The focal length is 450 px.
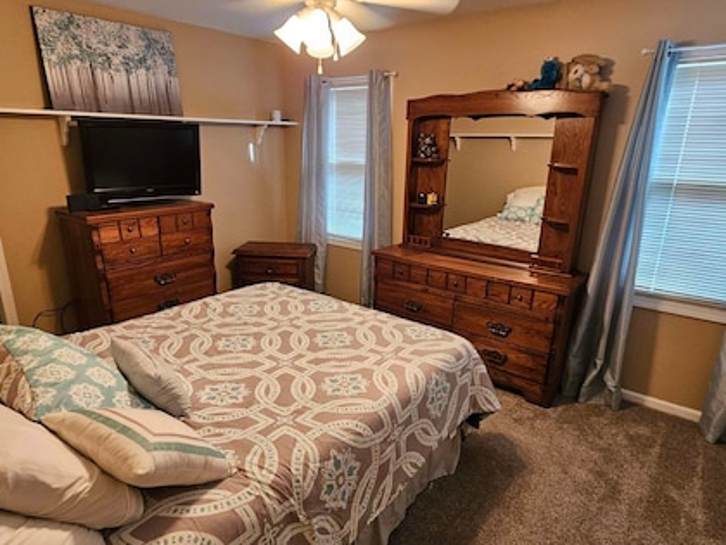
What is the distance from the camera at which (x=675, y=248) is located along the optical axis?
261 centimetres

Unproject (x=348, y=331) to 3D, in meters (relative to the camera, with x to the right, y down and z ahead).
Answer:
(-0.07, 0.28, 2.14)

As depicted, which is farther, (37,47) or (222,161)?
(222,161)

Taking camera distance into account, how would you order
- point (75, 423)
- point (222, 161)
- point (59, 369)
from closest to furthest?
point (75, 423)
point (59, 369)
point (222, 161)

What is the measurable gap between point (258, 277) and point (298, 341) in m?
1.92

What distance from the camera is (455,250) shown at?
3.24 m

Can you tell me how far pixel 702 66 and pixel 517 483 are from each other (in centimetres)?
228

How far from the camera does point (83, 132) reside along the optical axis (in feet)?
9.27

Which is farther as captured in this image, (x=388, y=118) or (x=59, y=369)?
(x=388, y=118)

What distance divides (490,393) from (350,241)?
2.19 meters

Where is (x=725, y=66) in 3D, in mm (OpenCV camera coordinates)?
(1787, -1013, 2341)

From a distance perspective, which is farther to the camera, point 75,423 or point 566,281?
point 566,281

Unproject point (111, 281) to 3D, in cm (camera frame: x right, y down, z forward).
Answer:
(-160, 6, 282)

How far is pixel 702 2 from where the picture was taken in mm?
2343

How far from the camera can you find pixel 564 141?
2686 millimetres

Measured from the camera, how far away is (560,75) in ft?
8.74

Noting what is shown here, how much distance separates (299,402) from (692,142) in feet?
7.97

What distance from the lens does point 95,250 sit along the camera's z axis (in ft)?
8.96

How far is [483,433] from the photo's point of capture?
97.8 inches

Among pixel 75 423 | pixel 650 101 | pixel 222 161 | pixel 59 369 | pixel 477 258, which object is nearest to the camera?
pixel 75 423

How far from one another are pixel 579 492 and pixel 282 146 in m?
3.58

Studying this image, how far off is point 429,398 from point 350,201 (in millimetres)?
2473

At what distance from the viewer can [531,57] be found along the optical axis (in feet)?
9.40
